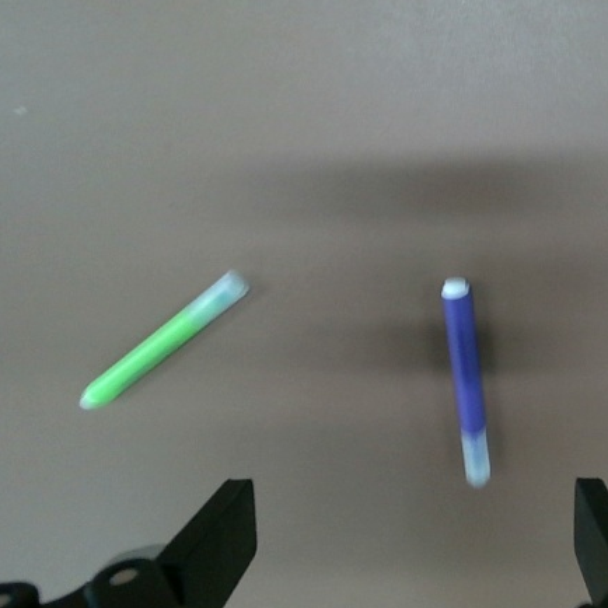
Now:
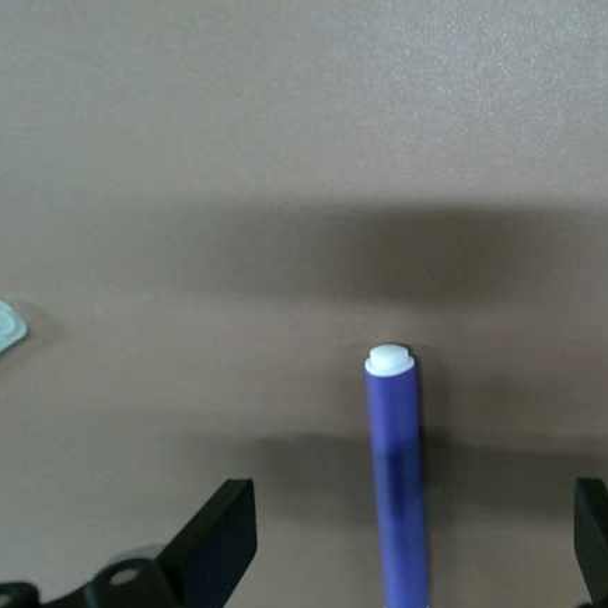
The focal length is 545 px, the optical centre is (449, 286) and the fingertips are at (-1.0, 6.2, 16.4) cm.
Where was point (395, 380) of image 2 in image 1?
[460, 301]
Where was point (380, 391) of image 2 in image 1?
[452, 307]
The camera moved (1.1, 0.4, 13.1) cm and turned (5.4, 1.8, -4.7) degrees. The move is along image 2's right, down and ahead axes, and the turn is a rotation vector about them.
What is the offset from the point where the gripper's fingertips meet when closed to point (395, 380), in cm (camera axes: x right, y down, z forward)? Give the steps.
In image 1: (460, 301)
Lens distortion: small
Without the rotation = (460, 301) rotated by (-5.4, -1.8, 4.7) degrees = (440, 353)
Parallax in x = 440 - 395 = 45 px
Pixels from centre = 440 - 449 = -9 px
Depth = (focal length * move right - pixels from centre * move ahead) / parallax = (545 * 1.1 - (-9) * 13.1) / 45 = (599.5 - (-117.9)) / 45 = 717.4 / 45 = 15.9 cm
Right of the camera = (x - centre x) * depth / focal length = (395 - 449) * 15.9 / 545 = -1.6 cm
Down from the camera = (y - centre y) * depth / focal length = (380 - 286) * 15.9 / 545 = 2.7 cm
Offset = (right, down, depth) - fingertips = (-1.6, 2.7, 15.9) - (-1.0, 6.2, 16.4) = (-0.6, -3.5, -0.5) cm
Between the fingers? no
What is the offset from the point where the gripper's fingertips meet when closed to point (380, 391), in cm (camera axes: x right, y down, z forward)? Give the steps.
In image 1: (452, 307)
Lens distortion: small
Without the rotation = (452, 307) rotated by (-5.4, -1.8, 4.7) degrees = (431, 358)
Parallax in x = 431 - 380 = 51 px
Pixels from centre = 431 - 449 = -18 px
Depth = (focal length * move right - pixels from centre * move ahead) / parallax = (545 * 1.1 - (-18) * 13.1) / 51 = (599.5 - (-235.8)) / 51 = 835.3 / 51 = 16.4 cm
Right of the camera = (x - centre x) * depth / focal length = (380 - 449) * 16.4 / 545 = -2.1 cm
Down from the camera = (y - centre y) * depth / focal length = (391 - 286) * 16.4 / 545 = 3.2 cm
Offset = (right, down, depth) - fingertips = (-2.1, 3.2, 16.4) - (-1.0, 6.2, 16.4) = (-1.1, -3.0, 0.0) cm
Between the fingers? no
